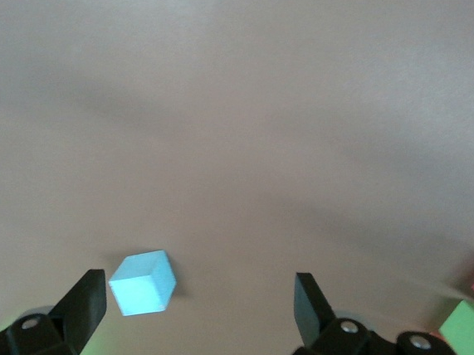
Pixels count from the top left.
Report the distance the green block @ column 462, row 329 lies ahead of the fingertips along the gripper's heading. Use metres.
0.238 metres
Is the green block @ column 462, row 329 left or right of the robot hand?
right
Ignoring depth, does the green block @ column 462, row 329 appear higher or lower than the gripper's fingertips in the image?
lower
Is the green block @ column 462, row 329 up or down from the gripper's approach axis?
down
